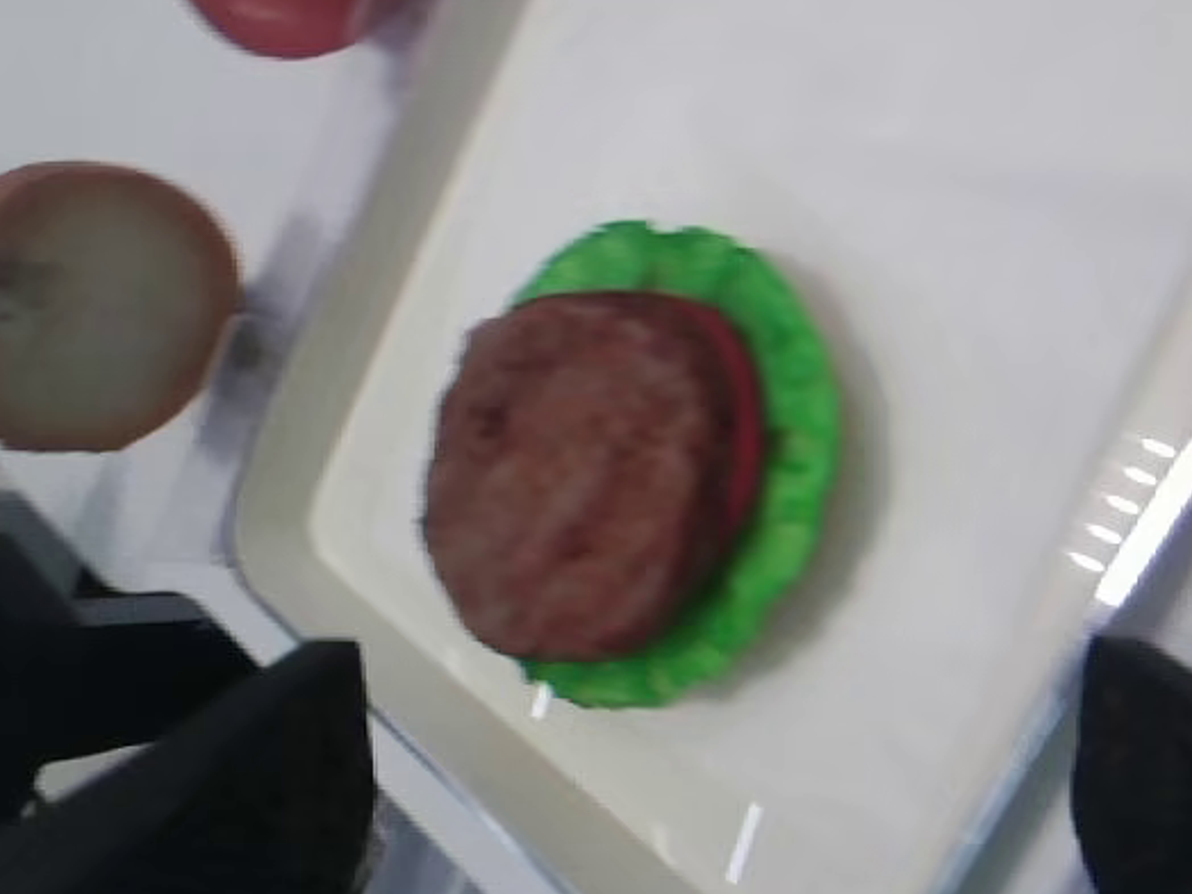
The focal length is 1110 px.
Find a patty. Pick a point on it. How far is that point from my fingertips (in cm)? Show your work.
Where the fingertips would meet: pixel (721, 709), depth ≈ 12.2 cm
Patty: pixel (578, 483), depth ≈ 25.7 cm
Ahead = object depth − fingertip depth = 25.7 − 12.2 = 13.5 cm
Right of the fingertips ≈ -3.3 cm
Down from the fingertips ≈ -2.5 cm
Distance = √(ahead² + right² + down²) = √(13.5² + (-3.3)² + (-2.5)²) = 14.1 cm
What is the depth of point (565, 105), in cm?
32.4
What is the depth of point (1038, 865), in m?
0.242
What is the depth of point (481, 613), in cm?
27.2
